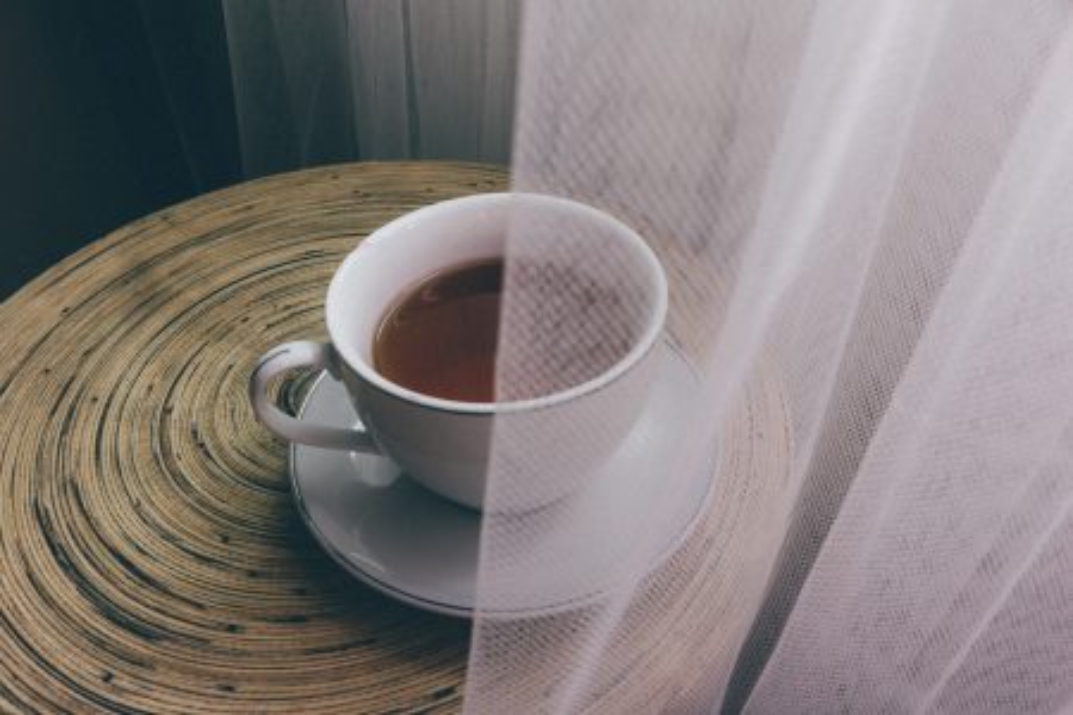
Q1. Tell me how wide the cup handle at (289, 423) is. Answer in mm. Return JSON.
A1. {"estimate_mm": 28}

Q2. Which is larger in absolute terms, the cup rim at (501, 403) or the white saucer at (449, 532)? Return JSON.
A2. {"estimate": "white saucer"}

